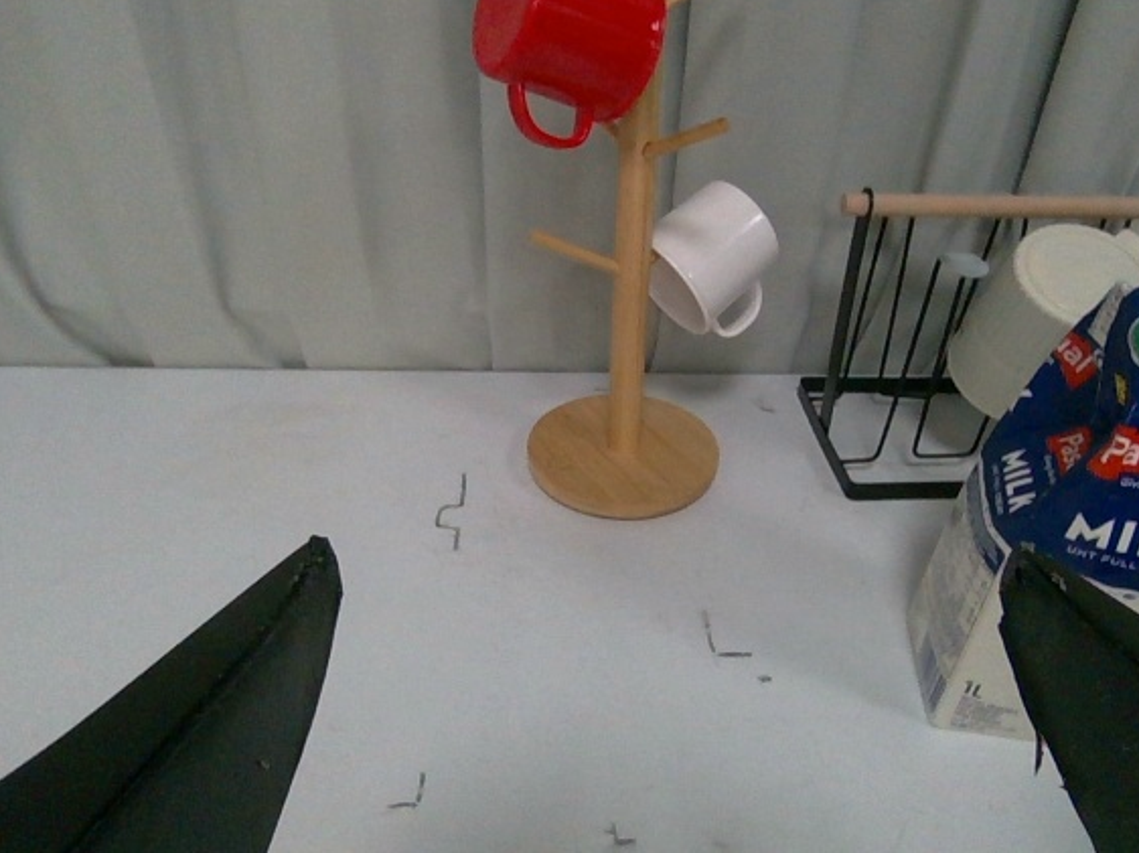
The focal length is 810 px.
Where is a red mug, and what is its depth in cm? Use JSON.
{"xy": [570, 23], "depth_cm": 35.5}
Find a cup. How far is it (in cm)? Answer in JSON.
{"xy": [714, 244], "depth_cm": 46.9}
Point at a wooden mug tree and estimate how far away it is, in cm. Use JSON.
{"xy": [619, 452], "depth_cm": 53.0}
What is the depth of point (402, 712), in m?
0.379
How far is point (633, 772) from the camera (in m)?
0.355
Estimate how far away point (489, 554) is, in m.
0.471
